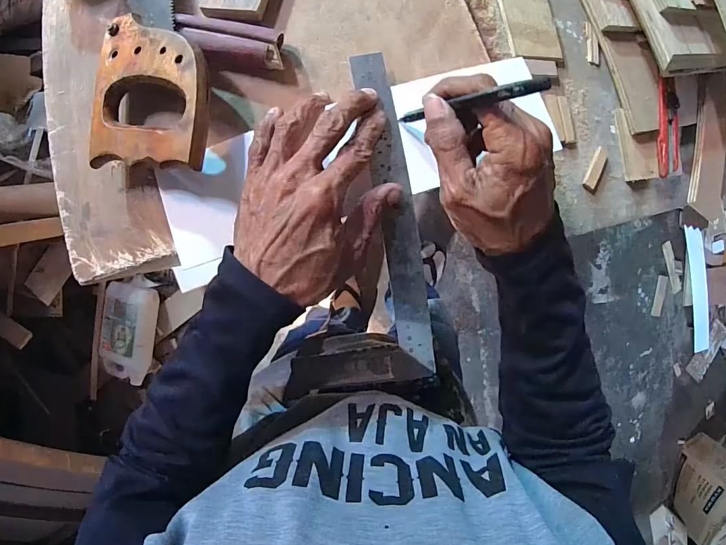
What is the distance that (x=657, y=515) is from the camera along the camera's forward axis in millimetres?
1337

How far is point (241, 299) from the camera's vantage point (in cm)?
24.3

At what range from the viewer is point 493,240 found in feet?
0.770

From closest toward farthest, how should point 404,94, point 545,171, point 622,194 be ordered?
point 545,171 < point 404,94 < point 622,194

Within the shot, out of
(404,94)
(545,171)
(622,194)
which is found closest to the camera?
(545,171)

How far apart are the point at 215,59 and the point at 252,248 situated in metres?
0.172

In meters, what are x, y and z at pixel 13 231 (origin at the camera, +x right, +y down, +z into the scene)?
(-0.984, -0.102, 0.858)

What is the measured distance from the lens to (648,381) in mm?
1380

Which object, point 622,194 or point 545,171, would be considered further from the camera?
point 622,194

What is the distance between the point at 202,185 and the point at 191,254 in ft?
0.170

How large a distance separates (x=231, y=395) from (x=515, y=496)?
0.204 metres

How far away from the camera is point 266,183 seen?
0.831 ft

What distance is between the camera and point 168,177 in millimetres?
282

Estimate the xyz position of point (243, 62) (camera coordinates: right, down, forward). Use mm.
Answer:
(-90, -161, 280)

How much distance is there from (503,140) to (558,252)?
8.7 cm

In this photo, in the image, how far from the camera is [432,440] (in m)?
0.312

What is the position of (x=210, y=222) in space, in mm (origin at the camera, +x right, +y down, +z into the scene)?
(-111, -36, 288)

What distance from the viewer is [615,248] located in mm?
1318

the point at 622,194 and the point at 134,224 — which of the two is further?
the point at 622,194

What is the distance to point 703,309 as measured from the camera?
1.320 m

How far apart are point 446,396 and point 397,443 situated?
0.158 m

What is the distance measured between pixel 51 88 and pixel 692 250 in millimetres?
1901
